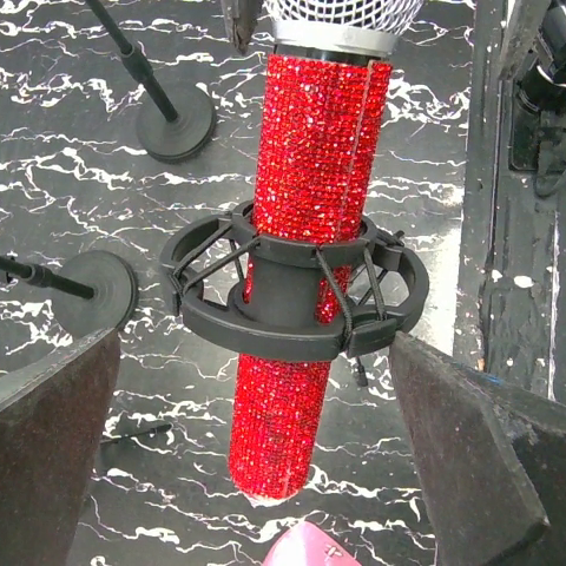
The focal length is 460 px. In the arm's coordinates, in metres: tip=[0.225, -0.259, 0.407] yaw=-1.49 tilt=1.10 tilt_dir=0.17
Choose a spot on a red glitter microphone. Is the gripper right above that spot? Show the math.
Red glitter microphone: pixel (329, 71)
Spot straight below the gripper: (257, 345)
Gap right in the image ~ 0.027 m
Gap up in the image ~ 0.073 m
Image right, in the arm's axes = (cos(yaw), sin(yaw)) = (cos(-1.49), sin(-1.49)) = (0.081, -0.997)
Image up, in the arm's axes = (-sin(yaw), cos(yaw)) = (0.997, 0.081)
Move = gap right * image right + gap up * image up = 0.027 * (0.081, -0.997) + 0.073 * (0.997, 0.081) = (0.075, -0.021) m
Target = tip + move = (0.225, -0.259) + (0.075, -0.021) = (0.300, -0.280) m
Length of the move = sqrt(0.075**2 + (-0.021)**2) = 0.078 m
Lined up (within 0.02 m)? 0.078 >= 0.02, so no
